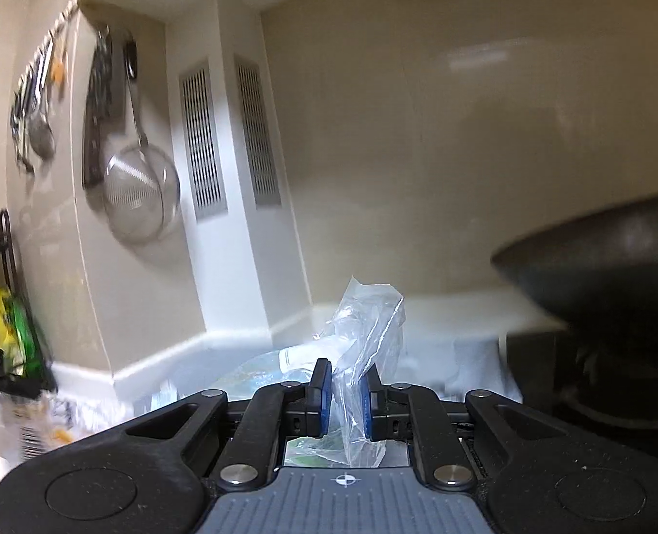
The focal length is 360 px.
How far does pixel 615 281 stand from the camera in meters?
0.155

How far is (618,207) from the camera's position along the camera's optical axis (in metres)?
0.382

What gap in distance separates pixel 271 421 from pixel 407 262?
1.892 feet

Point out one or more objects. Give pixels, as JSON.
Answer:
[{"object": "black wok", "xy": [631, 255]}, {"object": "clear plastic bag", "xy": [373, 318]}]

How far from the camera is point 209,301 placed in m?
0.650

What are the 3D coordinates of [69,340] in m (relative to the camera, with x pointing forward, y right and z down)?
(0.522, -0.471, 0.125)

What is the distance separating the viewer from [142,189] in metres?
0.516

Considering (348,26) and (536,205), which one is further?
(348,26)

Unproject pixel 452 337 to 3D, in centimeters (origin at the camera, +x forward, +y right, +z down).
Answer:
(60.0, 21.6, 12.3)

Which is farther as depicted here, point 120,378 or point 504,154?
point 504,154

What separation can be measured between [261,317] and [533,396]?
1.452 feet

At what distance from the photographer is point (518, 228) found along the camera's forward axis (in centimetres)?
53.6

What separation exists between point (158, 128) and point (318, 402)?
67.3 centimetres

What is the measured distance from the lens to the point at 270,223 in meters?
0.648

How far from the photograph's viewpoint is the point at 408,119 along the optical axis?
1.928ft

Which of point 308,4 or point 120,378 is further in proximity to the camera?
point 308,4

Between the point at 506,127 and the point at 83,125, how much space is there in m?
0.689

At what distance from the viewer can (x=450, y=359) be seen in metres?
0.426
